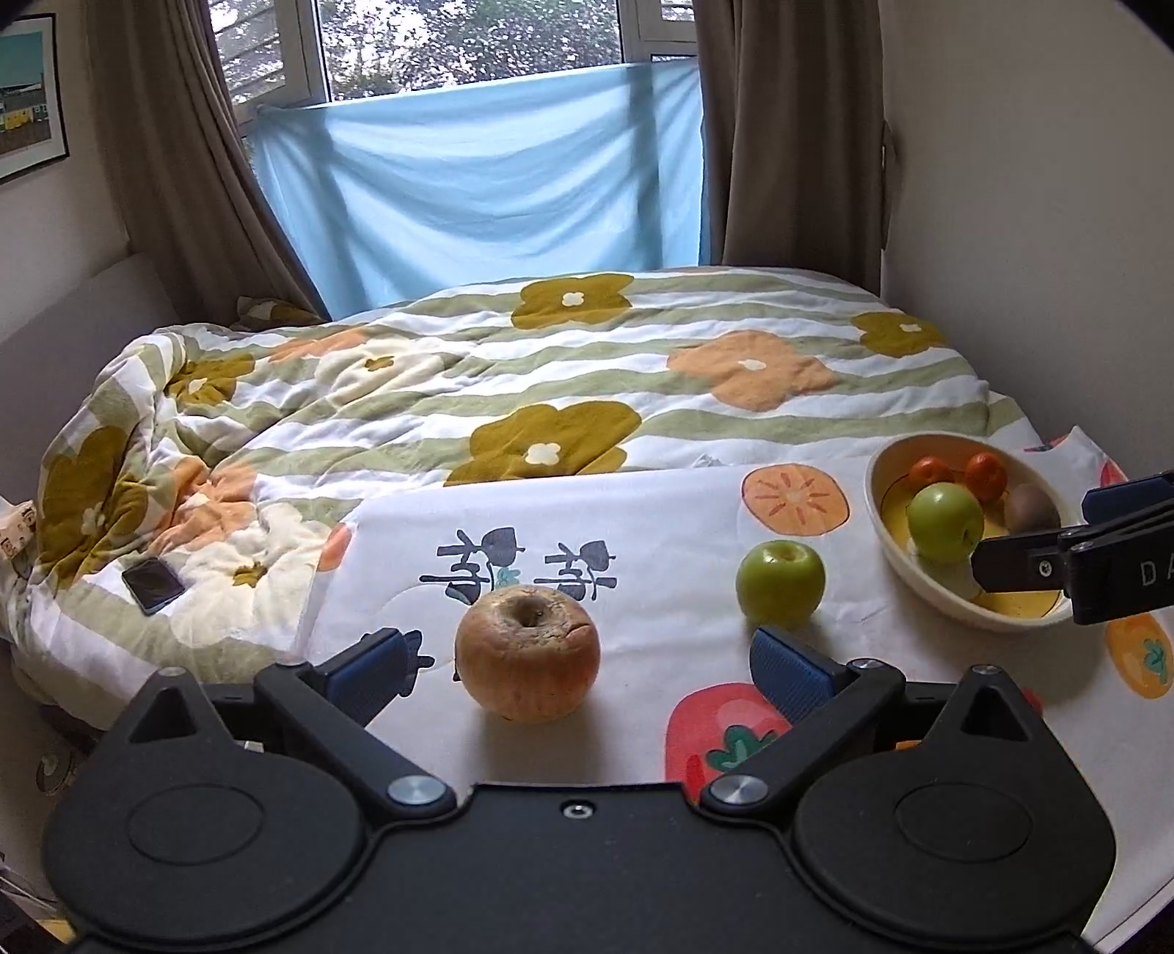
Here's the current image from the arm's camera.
Is the breadth of the wrinkled red apple at pixel (x=527, y=655) smaller than 90 millimeters? Write 1 for yes and 0 for no.
Answer: 1
hey which is further back, the flowered quilt at pixel (x=588, y=382) or the yellow bowl at pixel (x=892, y=547)
Answer: The flowered quilt
Report the depth value at the loose green apple at pixel (x=780, y=582).
Answer: 284 millimeters
Is the wrinkled red apple at pixel (x=527, y=655) nearer the camera than the printed cloth at pixel (x=661, y=529), or is it the reverse?
Answer: The wrinkled red apple
What is the distance between the loose green apple at pixel (x=780, y=582) and the phone at pixel (x=152, y=584), measured point to point?
Answer: 840 millimeters
